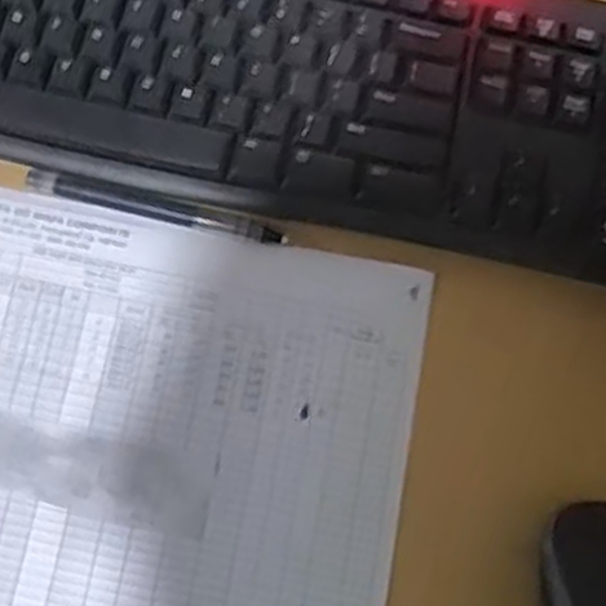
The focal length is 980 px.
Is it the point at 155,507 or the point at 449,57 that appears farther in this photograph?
the point at 449,57

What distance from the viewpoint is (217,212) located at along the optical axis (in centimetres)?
43.6

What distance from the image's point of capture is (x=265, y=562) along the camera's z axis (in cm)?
40.6

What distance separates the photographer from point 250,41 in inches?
17.77

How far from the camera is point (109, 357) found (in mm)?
423

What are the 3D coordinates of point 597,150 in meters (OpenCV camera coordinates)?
(0.132, -0.069, 0.456)

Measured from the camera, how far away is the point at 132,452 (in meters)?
0.413

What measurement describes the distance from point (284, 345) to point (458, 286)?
3.26 inches

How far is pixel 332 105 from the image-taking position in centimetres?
44.7

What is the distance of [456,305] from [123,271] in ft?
0.490

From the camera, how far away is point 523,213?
1.446ft

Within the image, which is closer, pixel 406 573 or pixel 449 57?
pixel 406 573

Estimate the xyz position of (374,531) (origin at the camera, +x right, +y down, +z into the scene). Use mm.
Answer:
(29, 95, 415)

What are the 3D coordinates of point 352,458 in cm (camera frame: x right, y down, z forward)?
(2.0, 6.6, 42.2)

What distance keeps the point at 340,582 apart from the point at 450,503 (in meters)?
0.057

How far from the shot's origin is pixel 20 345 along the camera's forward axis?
1.378 ft

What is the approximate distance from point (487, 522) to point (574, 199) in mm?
146

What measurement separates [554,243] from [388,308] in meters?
0.078

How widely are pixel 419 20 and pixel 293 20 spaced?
59mm

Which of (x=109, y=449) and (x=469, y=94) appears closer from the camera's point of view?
(x=109, y=449)

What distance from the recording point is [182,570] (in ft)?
1.317
